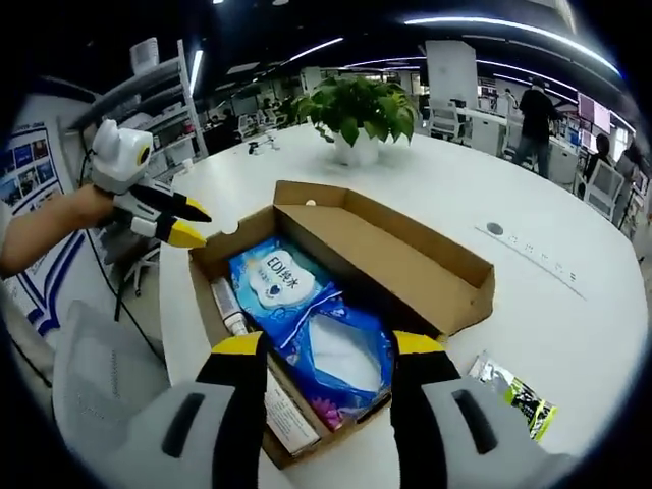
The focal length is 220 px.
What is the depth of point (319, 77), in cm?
534.9
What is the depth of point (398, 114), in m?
0.493
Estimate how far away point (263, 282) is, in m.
0.276
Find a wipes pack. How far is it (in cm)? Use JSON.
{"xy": [275, 284], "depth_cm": 26.7}
